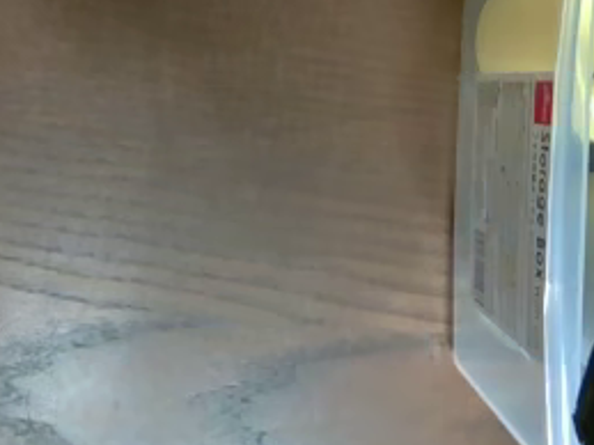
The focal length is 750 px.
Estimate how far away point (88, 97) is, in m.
0.27
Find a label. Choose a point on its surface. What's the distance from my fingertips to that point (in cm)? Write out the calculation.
Where the fingertips would meet: at (203, 383), depth ≈ 9.5 cm
Label: at (512, 97), depth ≈ 22.8 cm
Ahead = object depth - fingertip depth = 22.8 - 9.5 = 13.3 cm
Right of the fingertips ≈ 9.4 cm
Down from the fingertips ≈ -4.0 cm
Total distance = √(ahead² + right² + down²) = √(13.3² + 9.4² + (-4.0)²) = 16.8 cm
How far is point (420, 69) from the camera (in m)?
0.28
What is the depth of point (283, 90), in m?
0.28
